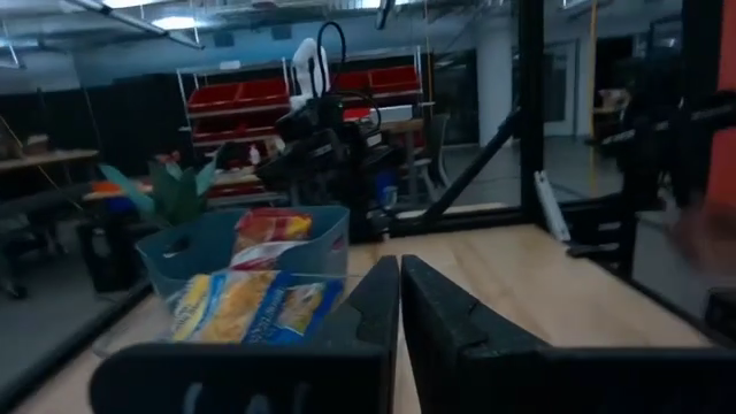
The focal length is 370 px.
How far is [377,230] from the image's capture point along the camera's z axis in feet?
2.467

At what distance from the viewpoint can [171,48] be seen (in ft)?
14.237

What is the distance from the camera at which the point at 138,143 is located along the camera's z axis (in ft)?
12.541

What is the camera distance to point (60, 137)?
3.704 meters

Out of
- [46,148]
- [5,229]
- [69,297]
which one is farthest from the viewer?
[46,148]

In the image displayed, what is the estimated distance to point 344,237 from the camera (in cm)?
51.9

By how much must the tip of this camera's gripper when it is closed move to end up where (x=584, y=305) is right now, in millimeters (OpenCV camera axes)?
(255, 98, 349)

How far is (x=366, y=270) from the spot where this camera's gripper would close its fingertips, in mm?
520

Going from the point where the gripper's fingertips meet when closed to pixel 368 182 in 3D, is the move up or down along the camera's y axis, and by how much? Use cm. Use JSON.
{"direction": "up", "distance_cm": 7.7}

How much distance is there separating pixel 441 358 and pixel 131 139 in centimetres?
455.5

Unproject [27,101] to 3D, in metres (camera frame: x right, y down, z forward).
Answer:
(-3.468, -1.102, 3.716)

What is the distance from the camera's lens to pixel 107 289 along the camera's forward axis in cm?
262.8

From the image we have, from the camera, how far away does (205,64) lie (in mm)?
4406

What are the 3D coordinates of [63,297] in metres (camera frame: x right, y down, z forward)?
(-2.088, 0.586, 2.502)

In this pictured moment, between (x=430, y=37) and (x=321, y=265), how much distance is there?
178.08 inches

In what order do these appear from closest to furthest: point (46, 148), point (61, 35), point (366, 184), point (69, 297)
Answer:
1. point (366, 184)
2. point (69, 297)
3. point (46, 148)
4. point (61, 35)

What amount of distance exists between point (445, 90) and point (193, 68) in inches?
118.04

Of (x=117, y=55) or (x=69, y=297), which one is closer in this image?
(x=69, y=297)

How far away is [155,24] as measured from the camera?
4297 mm

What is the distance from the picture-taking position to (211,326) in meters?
0.314

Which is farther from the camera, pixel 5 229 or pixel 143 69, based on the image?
pixel 143 69

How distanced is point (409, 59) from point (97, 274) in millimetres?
3725

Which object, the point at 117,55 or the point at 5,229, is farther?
the point at 117,55

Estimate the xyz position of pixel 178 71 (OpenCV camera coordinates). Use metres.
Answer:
(-2.258, -1.635, 4.339)

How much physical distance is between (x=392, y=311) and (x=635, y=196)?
2.836 ft

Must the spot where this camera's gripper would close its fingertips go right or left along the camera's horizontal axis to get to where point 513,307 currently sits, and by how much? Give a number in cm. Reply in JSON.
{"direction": "right", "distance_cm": 17.1}

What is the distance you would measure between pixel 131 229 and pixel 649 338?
3.093 metres
